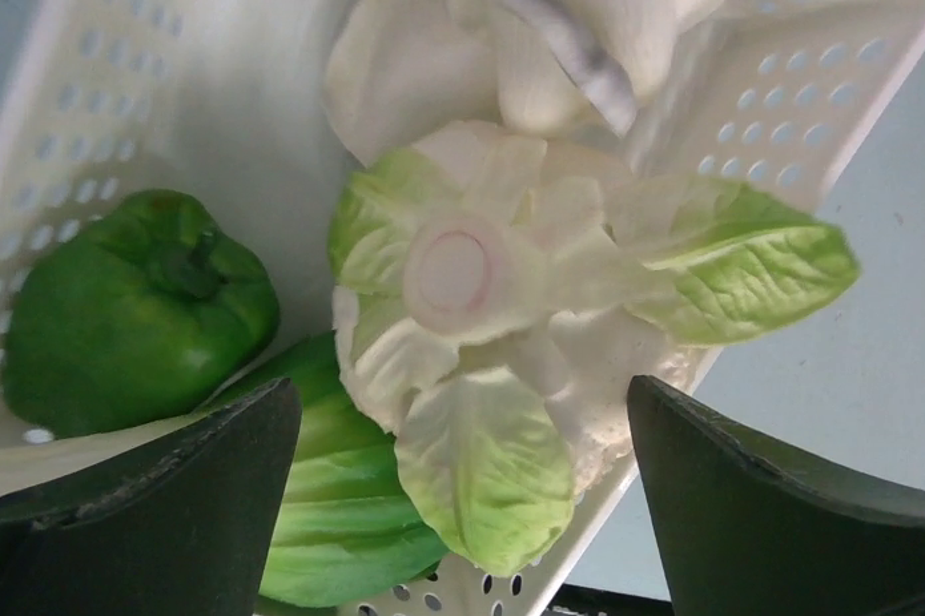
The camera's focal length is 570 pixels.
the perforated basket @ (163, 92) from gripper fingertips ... 15.3 cm
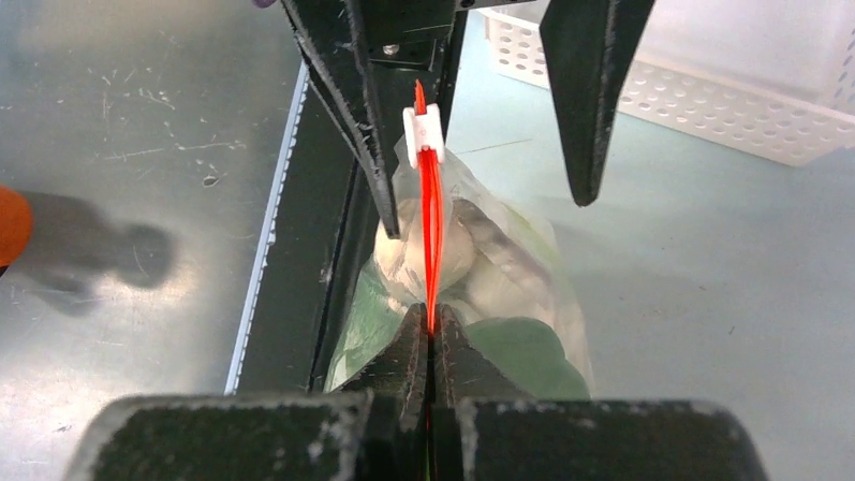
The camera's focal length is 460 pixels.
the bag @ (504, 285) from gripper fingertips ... 4.9 cm
